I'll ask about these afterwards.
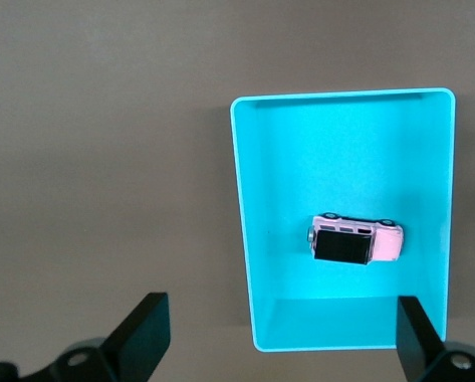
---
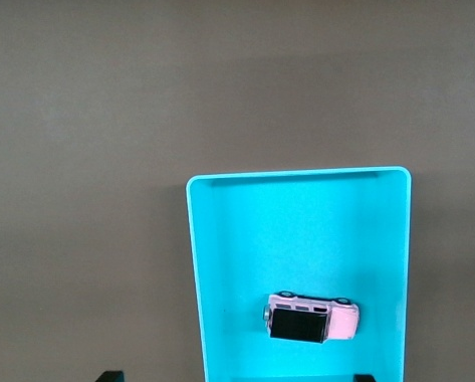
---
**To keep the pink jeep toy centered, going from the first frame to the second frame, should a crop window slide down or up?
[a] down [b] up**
[a]

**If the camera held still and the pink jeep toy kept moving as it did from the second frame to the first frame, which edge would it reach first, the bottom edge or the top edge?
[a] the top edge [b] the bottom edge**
[a]

